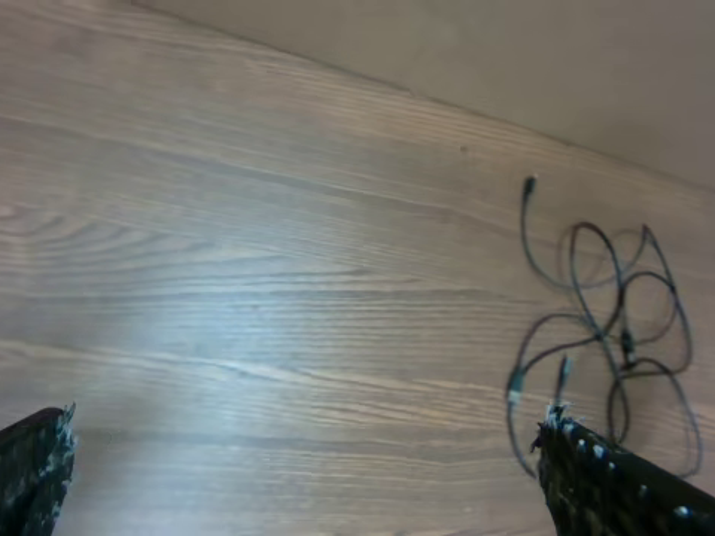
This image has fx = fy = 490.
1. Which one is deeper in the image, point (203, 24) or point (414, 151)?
point (414, 151)
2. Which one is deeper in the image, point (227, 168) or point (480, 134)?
point (480, 134)
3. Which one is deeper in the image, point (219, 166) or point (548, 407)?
point (548, 407)
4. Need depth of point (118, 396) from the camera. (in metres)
0.431 metres
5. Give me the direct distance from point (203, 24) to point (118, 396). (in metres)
0.423 metres
